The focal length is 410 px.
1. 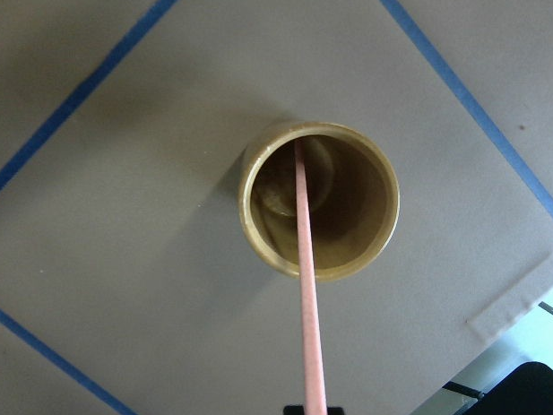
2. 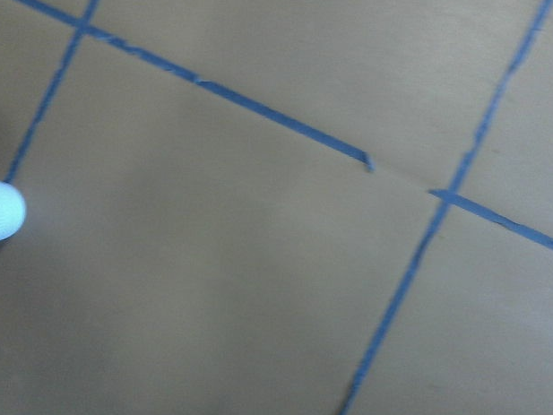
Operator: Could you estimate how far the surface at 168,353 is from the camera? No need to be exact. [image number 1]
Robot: about 36 centimeters
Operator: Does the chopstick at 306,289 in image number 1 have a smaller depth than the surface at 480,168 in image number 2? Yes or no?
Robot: yes
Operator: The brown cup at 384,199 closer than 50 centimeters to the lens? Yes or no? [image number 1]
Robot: yes
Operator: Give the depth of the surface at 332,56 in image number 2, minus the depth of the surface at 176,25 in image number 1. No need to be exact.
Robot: 9 centimeters
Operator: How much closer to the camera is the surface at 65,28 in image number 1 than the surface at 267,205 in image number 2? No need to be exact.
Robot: 10 centimeters
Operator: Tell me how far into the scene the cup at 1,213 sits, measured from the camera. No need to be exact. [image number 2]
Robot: about 37 centimeters
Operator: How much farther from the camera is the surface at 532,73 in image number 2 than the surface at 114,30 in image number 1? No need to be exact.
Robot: 9 centimeters
